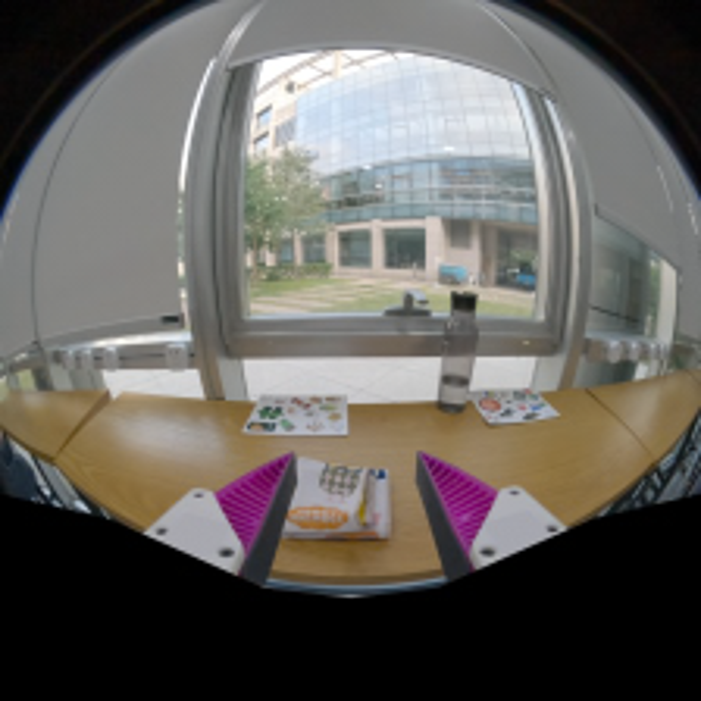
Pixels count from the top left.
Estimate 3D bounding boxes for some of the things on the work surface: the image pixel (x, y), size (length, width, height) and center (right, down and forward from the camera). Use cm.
1. white snack package: [330, 502]; [13.5, 11.8, 5.1]; [-1.4, 19.9, 32.4] cm

